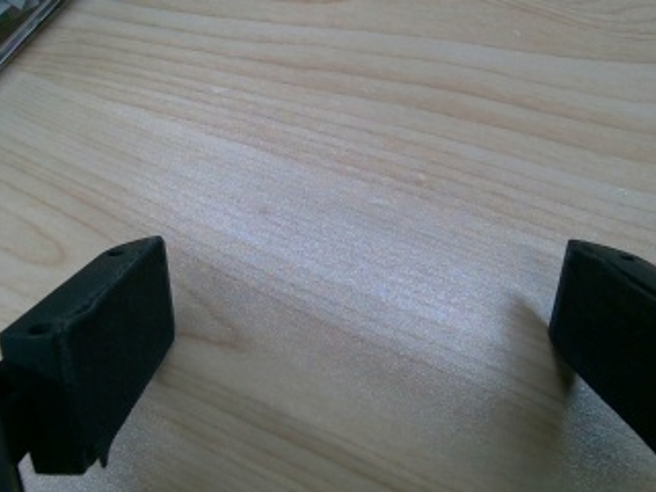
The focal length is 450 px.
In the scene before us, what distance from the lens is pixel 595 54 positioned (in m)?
0.142

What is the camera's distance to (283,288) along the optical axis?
4.43 inches

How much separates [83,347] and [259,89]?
0.331 feet

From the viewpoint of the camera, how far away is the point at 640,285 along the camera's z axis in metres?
0.070

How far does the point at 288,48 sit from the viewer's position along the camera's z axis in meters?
0.147

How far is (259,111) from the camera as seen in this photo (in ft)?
0.446

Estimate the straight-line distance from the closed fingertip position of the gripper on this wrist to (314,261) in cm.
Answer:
1.2

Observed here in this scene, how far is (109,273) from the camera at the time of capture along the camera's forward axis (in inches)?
2.96

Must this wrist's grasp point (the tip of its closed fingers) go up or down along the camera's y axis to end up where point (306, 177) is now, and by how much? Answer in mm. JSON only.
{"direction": "up", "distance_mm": 26}

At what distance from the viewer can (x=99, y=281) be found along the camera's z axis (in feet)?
0.238

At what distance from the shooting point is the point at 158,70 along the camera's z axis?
14.5 centimetres

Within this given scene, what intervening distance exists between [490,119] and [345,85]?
4.5 centimetres

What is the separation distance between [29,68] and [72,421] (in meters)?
0.139

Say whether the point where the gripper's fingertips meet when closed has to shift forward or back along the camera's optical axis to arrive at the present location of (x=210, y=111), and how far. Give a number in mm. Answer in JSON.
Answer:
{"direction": "forward", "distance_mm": 24}

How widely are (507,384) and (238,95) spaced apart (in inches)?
4.38

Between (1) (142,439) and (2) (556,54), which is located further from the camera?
(2) (556,54)

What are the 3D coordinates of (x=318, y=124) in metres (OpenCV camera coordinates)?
(-0.003, -0.037, 0.133)

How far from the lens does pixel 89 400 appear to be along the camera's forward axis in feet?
0.210

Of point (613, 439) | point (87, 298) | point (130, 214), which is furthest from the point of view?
point (130, 214)

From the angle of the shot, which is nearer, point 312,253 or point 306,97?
point 312,253

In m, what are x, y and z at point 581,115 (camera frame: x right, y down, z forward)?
(0.075, -0.039, 0.132)

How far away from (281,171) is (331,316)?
0.045 meters

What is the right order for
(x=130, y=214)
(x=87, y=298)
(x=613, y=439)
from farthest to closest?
(x=130, y=214) → (x=613, y=439) → (x=87, y=298)

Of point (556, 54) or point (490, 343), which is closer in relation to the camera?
point (490, 343)

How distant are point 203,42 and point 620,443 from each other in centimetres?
16.3

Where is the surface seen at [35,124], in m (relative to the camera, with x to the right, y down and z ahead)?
(-0.092, -0.038, 0.138)

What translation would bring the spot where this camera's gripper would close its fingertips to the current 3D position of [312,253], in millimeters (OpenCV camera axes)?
(-12, -5, 4)
